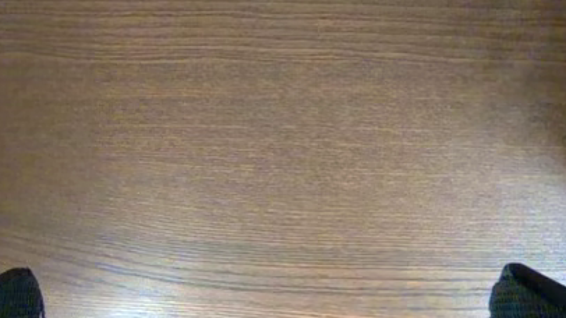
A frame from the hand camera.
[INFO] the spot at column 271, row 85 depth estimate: 30.7 cm
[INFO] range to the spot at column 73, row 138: 32.9 cm
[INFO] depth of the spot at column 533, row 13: 28.1 cm
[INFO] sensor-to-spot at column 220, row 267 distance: 33.2 cm
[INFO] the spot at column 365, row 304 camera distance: 32.5 cm
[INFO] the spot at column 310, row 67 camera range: 30.2 cm
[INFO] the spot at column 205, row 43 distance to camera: 30.7 cm
